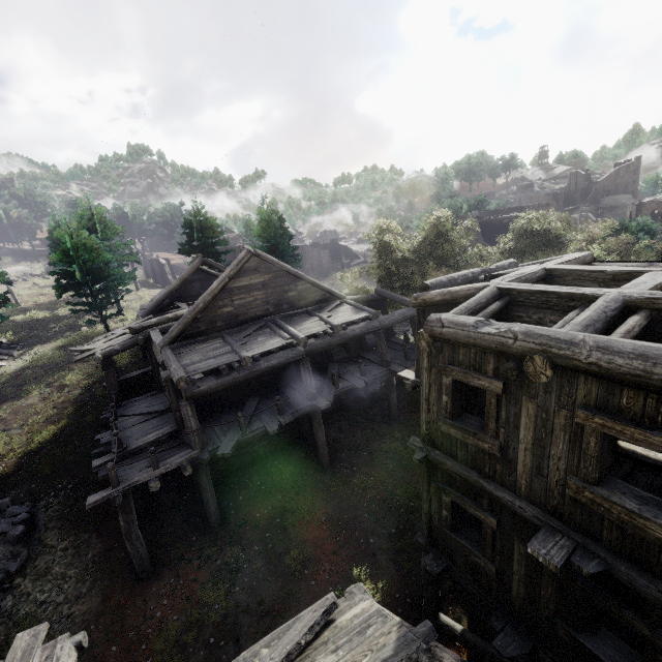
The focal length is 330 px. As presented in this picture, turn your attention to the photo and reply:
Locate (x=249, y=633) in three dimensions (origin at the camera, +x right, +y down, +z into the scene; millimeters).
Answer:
(-2271, 8462, 9258)

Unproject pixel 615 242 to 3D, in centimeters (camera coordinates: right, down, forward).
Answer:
(1551, -481, 1802)

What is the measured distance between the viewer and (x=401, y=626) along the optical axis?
15.8 feet

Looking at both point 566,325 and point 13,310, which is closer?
point 566,325

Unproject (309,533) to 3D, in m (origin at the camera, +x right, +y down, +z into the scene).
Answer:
(-0.75, 7.13, 11.67)

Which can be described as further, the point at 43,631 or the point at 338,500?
the point at 338,500

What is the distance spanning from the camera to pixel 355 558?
10.9 metres

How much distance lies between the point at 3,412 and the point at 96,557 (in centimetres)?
1334

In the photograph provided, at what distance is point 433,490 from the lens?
24.4 feet

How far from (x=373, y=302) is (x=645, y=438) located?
15.2m

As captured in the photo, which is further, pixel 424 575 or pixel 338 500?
pixel 338 500

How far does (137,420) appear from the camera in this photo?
45.9 feet

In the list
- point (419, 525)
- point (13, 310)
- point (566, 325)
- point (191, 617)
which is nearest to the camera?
point (566, 325)

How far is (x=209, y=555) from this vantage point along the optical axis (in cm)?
1113

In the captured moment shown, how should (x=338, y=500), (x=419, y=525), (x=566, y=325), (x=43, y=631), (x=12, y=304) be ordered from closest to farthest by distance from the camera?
(x=566, y=325) < (x=43, y=631) < (x=419, y=525) < (x=338, y=500) < (x=12, y=304)

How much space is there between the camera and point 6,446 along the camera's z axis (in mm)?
16453

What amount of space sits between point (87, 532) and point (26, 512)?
9.71 feet

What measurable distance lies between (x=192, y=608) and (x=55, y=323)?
116 feet

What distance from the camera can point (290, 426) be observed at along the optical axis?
609 inches

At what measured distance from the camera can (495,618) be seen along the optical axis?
21.0 ft

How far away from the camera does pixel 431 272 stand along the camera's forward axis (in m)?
17.1

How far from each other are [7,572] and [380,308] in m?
18.0

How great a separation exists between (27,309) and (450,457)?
166 ft
